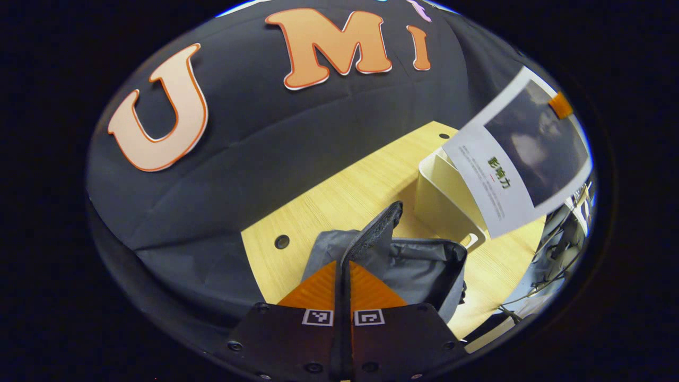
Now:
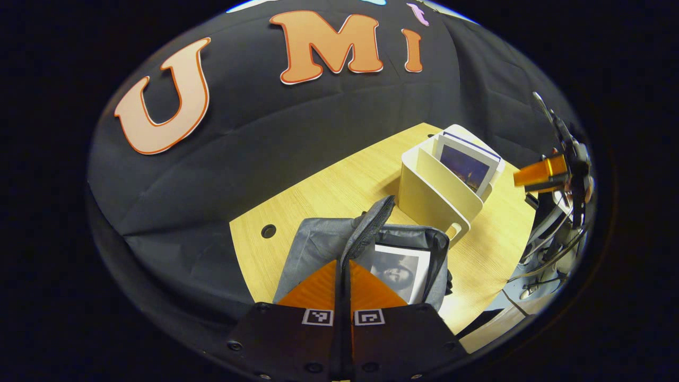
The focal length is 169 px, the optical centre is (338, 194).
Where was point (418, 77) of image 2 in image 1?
[427, 75]
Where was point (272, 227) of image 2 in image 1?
[286, 237]
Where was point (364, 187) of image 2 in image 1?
[377, 193]
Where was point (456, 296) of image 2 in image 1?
[469, 304]
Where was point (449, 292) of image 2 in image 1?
[462, 301]
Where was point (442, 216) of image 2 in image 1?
[458, 226]
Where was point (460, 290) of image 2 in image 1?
[472, 298]
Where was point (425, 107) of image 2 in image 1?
[435, 105]
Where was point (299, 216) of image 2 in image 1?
[312, 226]
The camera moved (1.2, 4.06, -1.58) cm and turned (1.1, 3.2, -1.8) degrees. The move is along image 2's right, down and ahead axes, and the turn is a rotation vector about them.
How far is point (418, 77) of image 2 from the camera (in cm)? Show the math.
Same point in image 1: (427, 75)
Lens distortion: too large to triangulate
Depth ≈ 57.8 cm
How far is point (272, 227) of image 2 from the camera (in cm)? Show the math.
Same point in image 1: (286, 237)
Lens distortion: too large to triangulate
Depth ≈ 51.9 cm
